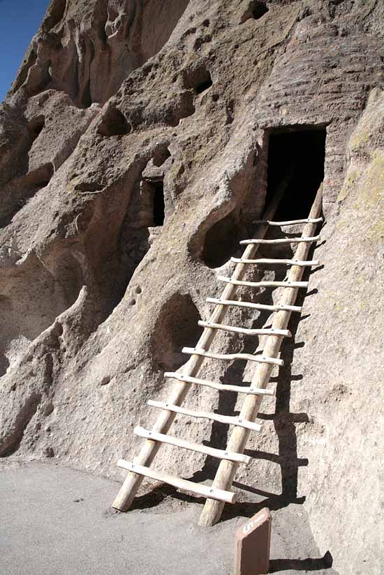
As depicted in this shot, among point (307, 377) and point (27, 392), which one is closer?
point (307, 377)

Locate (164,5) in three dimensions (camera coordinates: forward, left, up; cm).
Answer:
(930, 49, 503)

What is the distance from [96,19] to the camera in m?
9.59

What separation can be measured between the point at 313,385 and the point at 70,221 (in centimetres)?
380

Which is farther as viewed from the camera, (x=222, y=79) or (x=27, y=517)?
(x=222, y=79)

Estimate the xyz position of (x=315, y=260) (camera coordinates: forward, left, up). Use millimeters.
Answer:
(5160, -1219, 269)

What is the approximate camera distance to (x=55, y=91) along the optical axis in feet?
30.7

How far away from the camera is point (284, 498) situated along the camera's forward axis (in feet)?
12.6

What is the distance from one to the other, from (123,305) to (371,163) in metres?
3.05

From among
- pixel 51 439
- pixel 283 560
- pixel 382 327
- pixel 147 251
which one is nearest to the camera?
pixel 283 560

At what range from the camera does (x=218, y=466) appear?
4000 millimetres

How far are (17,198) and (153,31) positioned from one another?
402cm

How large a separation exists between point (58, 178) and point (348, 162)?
13.7 feet

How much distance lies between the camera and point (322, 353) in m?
4.27

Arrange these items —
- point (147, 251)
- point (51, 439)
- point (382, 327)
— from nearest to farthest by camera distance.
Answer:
1. point (382, 327)
2. point (51, 439)
3. point (147, 251)

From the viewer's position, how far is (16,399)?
19.4 feet

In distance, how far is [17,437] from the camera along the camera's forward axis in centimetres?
561

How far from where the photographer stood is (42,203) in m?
7.51

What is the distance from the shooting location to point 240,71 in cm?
675

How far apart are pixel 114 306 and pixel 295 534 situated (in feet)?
12.5

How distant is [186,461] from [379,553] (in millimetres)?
2083

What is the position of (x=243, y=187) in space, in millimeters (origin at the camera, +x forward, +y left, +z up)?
(5789, -569, 1108)

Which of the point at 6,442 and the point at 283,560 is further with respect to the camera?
the point at 6,442
